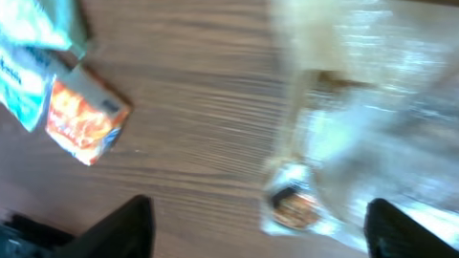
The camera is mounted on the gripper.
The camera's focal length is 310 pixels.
What's the approach distance from the fingertips to the smaller teal packet at pixel (23, 67)? Measure in mm. Answer: Approx. 152 millimetres.
Side offset from my fingertips to the smaller teal packet at pixel (23, 67)? Measure in mm. Answer: That's 189 millimetres left.
Ignoring left-right and up-down, how far ahead of the fingers along the approach axis is the orange packet at pixel (89, 113)? Measure in mm. Answer: 137 millimetres more.
The orange packet at pixel (89, 113) is to the right of the end effector, true? Answer: no
